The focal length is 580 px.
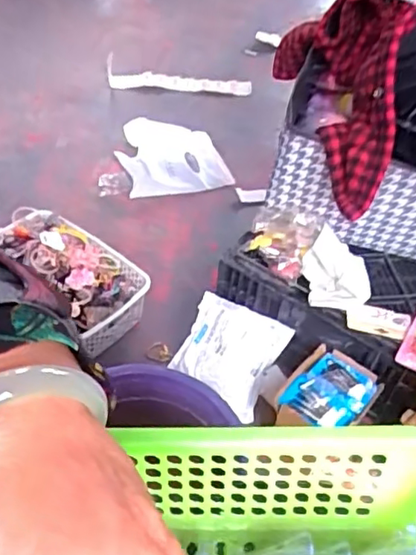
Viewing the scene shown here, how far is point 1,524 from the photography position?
0.580 ft

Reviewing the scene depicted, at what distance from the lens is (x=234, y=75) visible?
1965 millimetres

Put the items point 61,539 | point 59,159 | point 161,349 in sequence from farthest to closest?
point 59,159, point 161,349, point 61,539

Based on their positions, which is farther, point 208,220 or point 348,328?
point 208,220

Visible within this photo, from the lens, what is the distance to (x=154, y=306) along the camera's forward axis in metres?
1.08

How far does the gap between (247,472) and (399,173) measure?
569mm

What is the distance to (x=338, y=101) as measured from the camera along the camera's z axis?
3.197 feet

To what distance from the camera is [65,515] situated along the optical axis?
18.2 centimetres

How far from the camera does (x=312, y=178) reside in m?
0.86

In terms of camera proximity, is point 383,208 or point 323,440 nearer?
point 323,440

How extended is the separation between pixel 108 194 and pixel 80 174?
0.14 m

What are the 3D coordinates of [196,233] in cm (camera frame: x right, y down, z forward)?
(-2.8, -9.4, 129.5)

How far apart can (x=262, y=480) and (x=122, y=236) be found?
0.98 metres

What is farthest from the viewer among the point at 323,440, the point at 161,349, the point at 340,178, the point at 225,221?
the point at 225,221

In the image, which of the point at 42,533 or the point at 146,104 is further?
the point at 146,104

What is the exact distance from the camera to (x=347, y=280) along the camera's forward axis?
0.85 m

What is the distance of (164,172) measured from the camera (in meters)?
1.34

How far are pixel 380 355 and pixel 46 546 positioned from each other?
728mm

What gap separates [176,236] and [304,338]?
46.6 centimetres

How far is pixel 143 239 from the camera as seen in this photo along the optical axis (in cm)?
126.0

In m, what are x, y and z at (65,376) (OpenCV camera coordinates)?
(-0.053, 0.037, 0.210)

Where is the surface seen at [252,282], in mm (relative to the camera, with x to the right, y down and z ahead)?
(68, 9, 913)

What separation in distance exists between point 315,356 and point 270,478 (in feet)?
1.87
